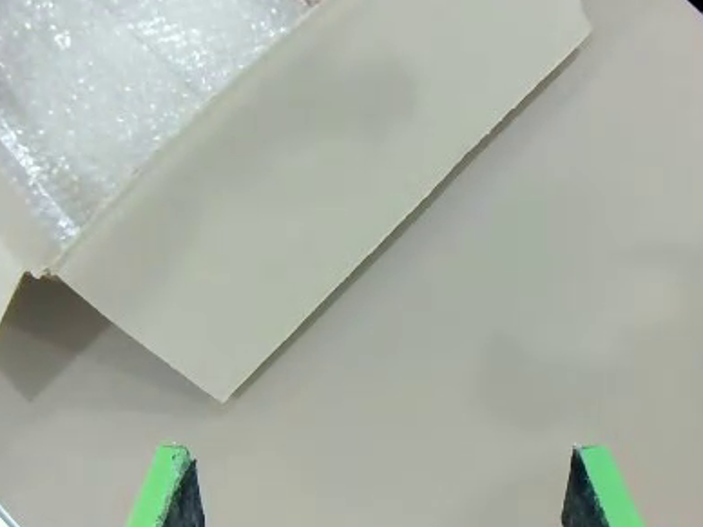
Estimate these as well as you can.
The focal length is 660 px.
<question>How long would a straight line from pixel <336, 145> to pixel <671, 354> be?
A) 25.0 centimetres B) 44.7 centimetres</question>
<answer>A)</answer>
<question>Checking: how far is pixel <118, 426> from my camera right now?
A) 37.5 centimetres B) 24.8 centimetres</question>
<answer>A)</answer>
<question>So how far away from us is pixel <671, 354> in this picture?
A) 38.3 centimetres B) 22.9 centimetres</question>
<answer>A)</answer>
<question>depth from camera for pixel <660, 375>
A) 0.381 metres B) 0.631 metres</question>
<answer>A)</answer>
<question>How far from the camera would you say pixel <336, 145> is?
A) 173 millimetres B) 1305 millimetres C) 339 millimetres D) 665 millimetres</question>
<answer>C)</answer>
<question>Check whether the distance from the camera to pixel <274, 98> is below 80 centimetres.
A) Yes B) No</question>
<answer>A)</answer>
